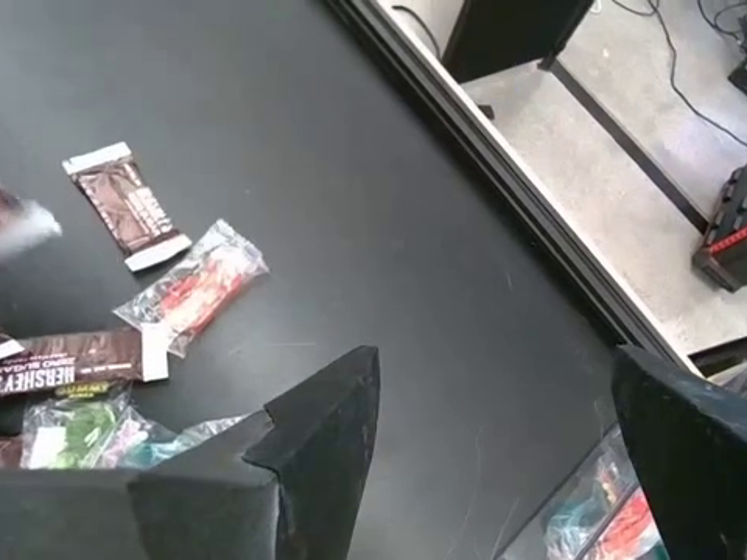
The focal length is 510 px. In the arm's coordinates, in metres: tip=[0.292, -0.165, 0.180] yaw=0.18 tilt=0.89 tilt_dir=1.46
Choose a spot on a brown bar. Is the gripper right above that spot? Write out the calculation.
Brown bar: pixel (103, 171)
Spot straight below the gripper: (353, 468)
Offset right in the picture: about -0.150 m
Offset up in the picture: about 0.141 m
Picture right, in the arm's axes = (cos(yaw), sin(yaw)) = (cos(0.18), sin(0.18)) = (0.984, 0.179)
Picture up, in the arm's axes = (-sin(yaw), cos(yaw)) = (-0.179, 0.984)
Move = offset right * picture right + offset up * picture up = -0.150 * (0.984, 0.179) + 0.141 * (-0.179, 0.984) = (-0.173, 0.112) m
Goal = tip + move = (0.292, -0.165) + (-0.173, 0.112) = (0.119, -0.053) m
Length of the move = sqrt((-0.173)^2 + 0.112^2) = 0.206 m
Lined up (within 0.02 m)? 0.206 >= 0.02, so no
